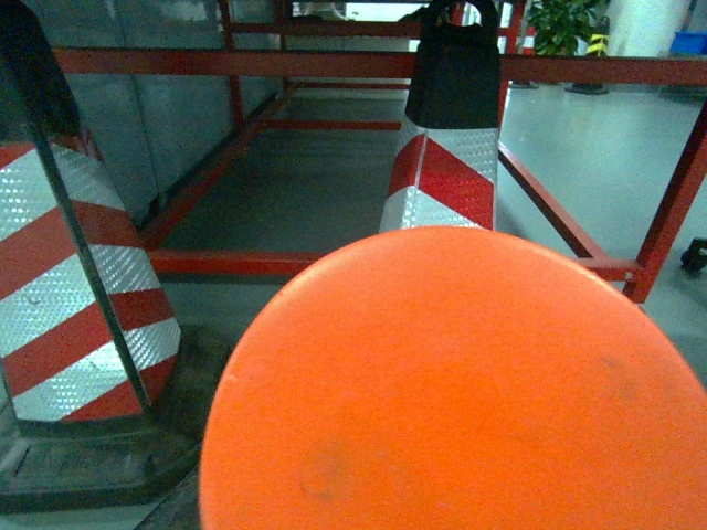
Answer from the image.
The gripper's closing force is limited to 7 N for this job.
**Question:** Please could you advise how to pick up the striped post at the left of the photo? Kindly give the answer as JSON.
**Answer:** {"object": "striped post on the left", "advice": "Grip it gently near its dark top, lift it straight up, and keep it clear of the red metal frame."}

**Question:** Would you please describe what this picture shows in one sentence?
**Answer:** A large, smooth, rounded orange object fills the foreground, with red-and-white striped traffic posts and a red metal frame standing on a grey floor behind it.

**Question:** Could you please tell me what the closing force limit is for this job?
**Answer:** The closing force limit for this job is 7 N.

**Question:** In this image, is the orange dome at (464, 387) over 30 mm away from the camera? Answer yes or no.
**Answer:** yes

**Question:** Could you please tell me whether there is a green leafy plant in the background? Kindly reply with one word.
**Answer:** Yes

